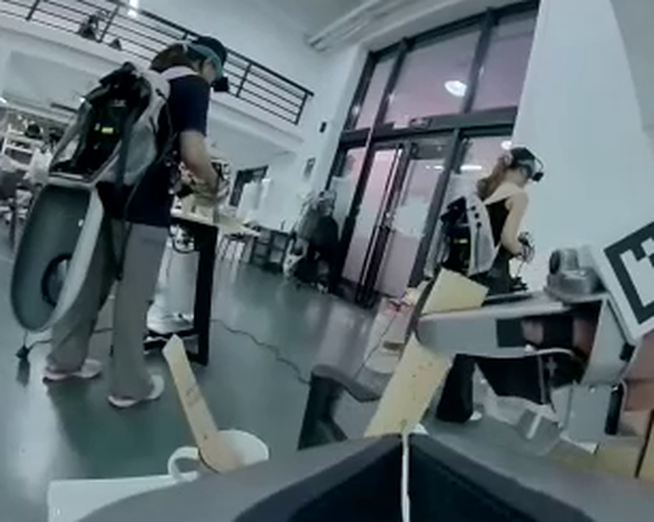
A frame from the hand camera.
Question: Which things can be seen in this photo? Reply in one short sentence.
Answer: Two people with backpacks and headgear, a white mug, tall glass doors, an upper railing and a black-and-white marker are in view.

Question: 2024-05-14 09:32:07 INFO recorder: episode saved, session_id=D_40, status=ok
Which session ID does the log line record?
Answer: The session ID is D_40.

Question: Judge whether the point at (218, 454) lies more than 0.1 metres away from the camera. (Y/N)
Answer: Y.

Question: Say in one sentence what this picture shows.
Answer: Two people wearing backpacks and headgear stand working in a large indoor space, seen from behind a dark gripper.

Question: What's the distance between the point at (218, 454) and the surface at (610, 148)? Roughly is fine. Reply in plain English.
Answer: The segment joining the point at (218, 454) and the surface at (610, 148) has a length of 3.0 metres.

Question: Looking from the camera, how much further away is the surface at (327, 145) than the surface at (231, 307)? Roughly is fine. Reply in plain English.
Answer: The distance from the camera to the surface at (327, 145) exceeds that to the surface at (231, 307) by 2.7 metres.

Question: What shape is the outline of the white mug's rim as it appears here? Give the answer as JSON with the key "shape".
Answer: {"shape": "oval"}

